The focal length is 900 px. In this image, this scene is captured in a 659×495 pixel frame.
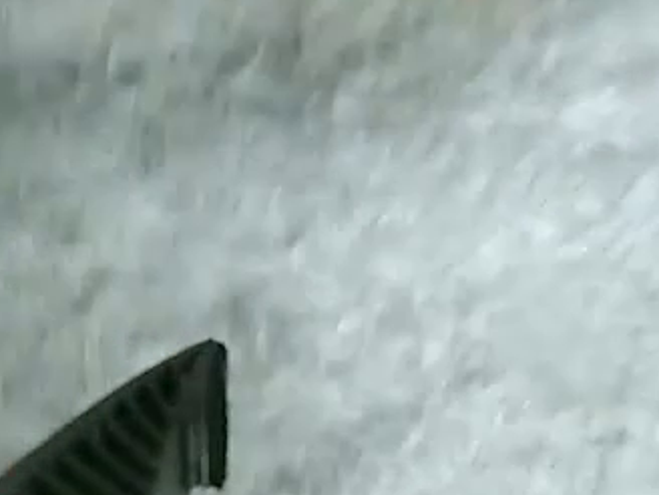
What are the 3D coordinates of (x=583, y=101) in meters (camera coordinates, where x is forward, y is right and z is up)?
(0.223, 0.062, 0.036)

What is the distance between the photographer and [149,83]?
225mm

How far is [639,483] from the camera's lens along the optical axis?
25.4 centimetres

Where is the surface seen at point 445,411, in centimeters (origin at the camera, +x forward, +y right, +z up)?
(24.9, 3.1, -4.4)

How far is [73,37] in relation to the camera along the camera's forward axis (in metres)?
0.222

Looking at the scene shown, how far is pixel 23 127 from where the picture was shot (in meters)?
0.229

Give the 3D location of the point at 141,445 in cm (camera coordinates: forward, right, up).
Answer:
(10.5, -2.2, -2.3)

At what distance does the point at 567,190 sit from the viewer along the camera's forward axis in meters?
0.229

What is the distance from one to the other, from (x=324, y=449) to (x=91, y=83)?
0.117 m

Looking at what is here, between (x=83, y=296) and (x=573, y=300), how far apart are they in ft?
0.424

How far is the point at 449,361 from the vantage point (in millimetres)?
244

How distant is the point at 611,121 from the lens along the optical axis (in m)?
0.224

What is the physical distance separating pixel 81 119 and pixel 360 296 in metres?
0.085

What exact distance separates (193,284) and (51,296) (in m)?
0.039

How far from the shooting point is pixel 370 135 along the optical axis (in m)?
0.226

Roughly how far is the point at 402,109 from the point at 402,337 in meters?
0.061

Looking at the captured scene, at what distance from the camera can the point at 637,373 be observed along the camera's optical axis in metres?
0.243

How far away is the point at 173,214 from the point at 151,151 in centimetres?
1.7
